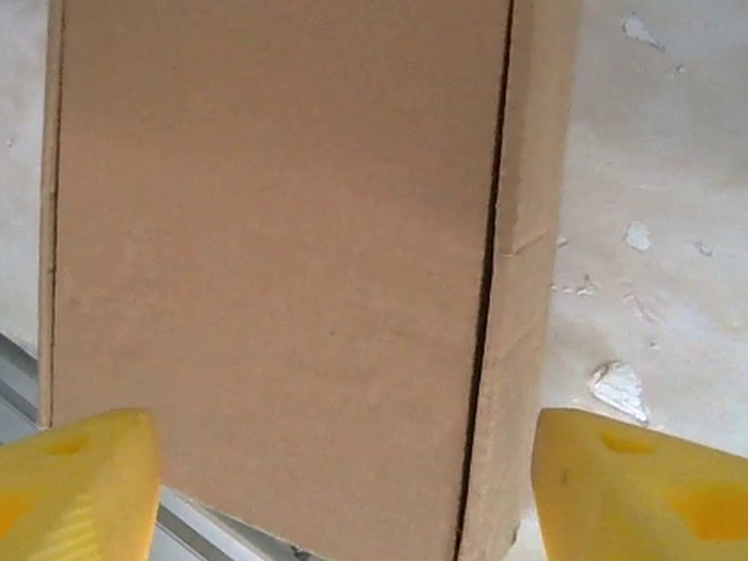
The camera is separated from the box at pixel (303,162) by 17.7 centimeters.
